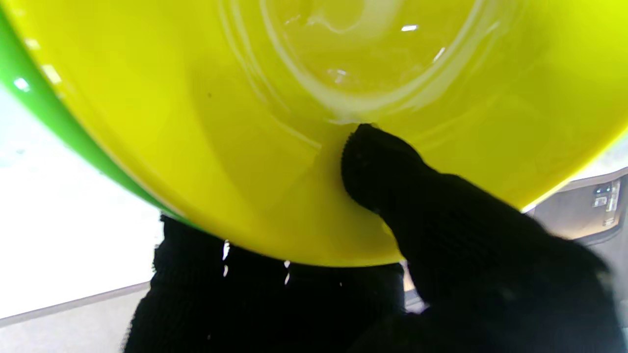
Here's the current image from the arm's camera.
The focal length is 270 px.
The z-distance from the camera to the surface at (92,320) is 10.3 in.
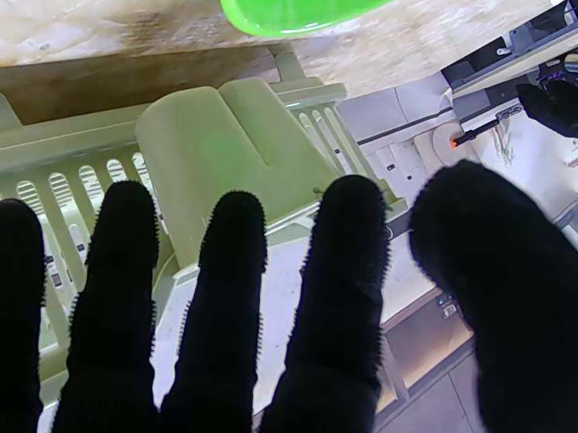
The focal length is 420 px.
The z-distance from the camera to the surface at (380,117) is 38.5 in.
